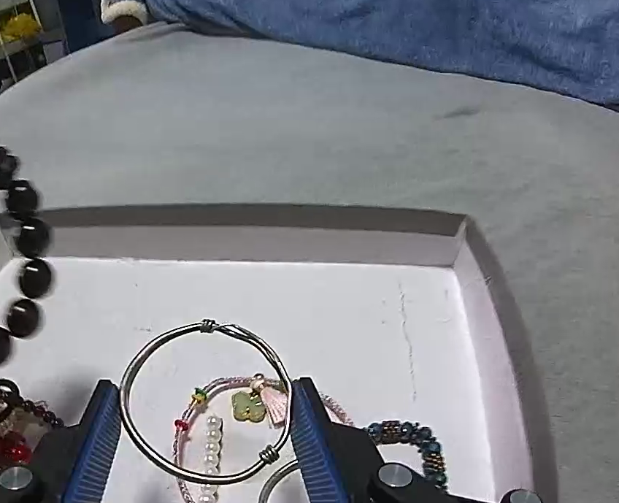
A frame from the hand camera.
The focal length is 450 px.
What is the distance between the camera and point (175, 304)? I need it in mm.
225 millimetres
Let me know the depth of point (520, 274). I need it in mm.
257 millimetres
what's the real distance point (534, 501) to point (349, 131)
I need it in mm.
386 millimetres
